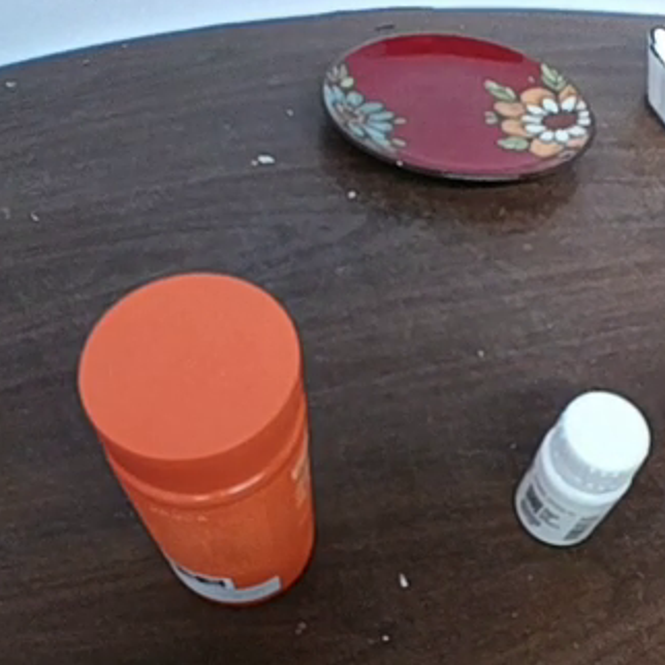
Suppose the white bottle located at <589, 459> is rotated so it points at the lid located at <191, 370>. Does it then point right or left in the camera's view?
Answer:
left
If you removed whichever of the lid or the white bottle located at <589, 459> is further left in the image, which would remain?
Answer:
the white bottle
